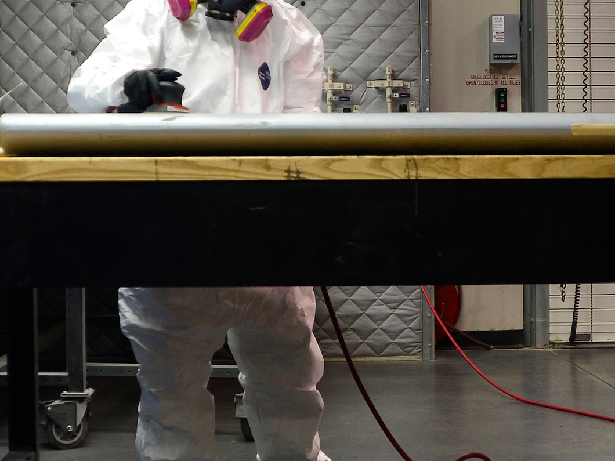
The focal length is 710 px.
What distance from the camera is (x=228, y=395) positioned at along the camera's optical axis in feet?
9.12

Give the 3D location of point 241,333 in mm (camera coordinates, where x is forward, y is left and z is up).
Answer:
(1565, 143, -224)

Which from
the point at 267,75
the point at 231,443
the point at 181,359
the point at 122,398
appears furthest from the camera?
the point at 122,398

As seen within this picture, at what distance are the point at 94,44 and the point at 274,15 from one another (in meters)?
1.65

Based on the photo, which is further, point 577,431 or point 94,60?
point 577,431

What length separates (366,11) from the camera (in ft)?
10.6

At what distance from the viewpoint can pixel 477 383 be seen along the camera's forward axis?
2.87m

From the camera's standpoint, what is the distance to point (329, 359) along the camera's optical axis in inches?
130

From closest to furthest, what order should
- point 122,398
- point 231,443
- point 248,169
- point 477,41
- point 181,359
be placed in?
point 248,169, point 181,359, point 231,443, point 122,398, point 477,41

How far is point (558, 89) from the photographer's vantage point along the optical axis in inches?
139

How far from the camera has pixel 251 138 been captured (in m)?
0.89

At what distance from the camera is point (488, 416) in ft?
7.88

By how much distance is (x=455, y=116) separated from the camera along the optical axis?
91 cm

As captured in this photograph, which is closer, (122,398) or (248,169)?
(248,169)

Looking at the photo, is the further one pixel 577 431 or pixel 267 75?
pixel 577 431

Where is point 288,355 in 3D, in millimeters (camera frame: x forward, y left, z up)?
(1551, 42, -269)

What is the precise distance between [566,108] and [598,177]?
9.46 feet

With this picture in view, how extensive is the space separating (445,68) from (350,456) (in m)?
2.12

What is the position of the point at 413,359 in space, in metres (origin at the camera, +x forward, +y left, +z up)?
(3.32, -0.49, -0.59)

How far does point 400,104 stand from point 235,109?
1552 millimetres

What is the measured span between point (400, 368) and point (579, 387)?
2.45 ft

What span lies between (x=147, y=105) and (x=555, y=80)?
267cm

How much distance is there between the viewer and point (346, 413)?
2.47m
